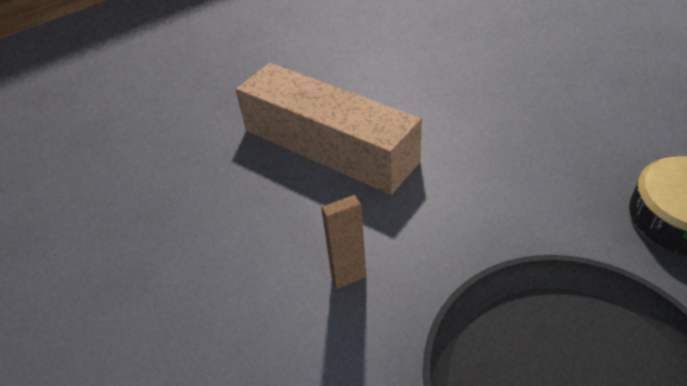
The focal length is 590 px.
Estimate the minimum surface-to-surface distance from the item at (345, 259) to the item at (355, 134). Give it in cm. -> Around 8cm
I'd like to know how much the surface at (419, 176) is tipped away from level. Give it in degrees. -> Around 0°
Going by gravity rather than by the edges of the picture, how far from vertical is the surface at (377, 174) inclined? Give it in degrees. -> Around 0°
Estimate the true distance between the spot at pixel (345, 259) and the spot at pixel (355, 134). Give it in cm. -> Around 12cm
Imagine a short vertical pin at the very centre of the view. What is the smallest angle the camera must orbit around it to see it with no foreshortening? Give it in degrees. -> Around 46°
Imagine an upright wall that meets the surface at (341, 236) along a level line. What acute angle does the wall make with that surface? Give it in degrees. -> Around 0°
